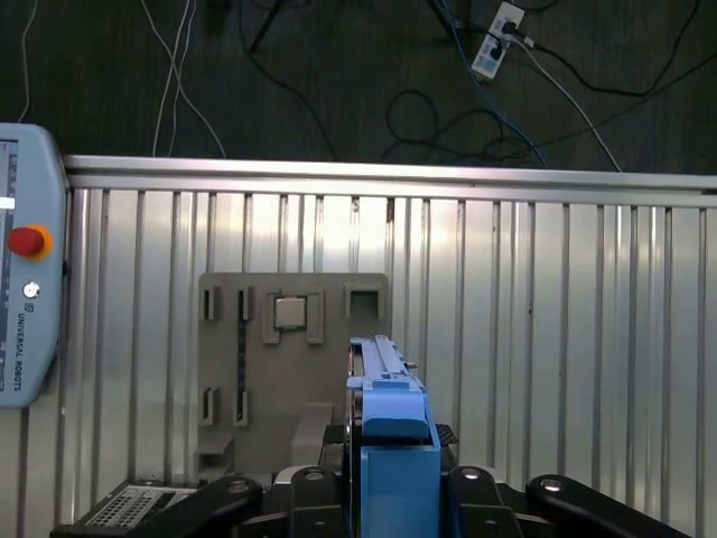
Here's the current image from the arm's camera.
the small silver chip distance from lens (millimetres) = 477
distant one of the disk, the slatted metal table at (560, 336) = slatted metal table
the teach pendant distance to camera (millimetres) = 456
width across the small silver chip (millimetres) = 32
